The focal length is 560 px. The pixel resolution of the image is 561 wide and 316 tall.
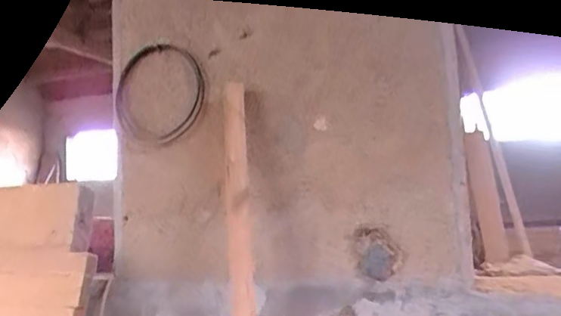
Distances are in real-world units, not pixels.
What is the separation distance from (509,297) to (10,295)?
1.469m

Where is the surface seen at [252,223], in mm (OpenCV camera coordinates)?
(-75, 178, 1515)

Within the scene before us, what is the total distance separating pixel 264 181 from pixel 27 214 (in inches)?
35.50

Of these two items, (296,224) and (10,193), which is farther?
(10,193)

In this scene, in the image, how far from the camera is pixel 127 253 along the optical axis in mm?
1748

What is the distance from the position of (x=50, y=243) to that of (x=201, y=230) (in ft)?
1.788

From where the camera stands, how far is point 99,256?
5.805 feet

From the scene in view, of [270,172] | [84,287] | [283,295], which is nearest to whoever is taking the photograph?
[270,172]

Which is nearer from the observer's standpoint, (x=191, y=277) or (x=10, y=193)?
(x=191, y=277)

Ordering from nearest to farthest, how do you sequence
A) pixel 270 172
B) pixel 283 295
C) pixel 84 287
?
pixel 270 172 → pixel 283 295 → pixel 84 287

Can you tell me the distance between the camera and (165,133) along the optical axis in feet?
5.726

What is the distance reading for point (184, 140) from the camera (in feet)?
5.575

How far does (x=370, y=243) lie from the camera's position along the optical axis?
1624mm

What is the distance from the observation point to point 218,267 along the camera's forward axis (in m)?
1.606

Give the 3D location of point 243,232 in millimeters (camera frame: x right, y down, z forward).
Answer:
(-102, 206, 1542)

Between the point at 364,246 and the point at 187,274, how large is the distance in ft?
1.753

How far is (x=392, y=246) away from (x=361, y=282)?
135 millimetres

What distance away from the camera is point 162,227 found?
1707mm

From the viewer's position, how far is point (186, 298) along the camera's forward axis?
5.455 ft

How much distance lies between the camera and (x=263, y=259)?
1578 mm

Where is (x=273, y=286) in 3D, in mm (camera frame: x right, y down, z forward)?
(-20, 363, 1576)

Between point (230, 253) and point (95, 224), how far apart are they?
511 mm
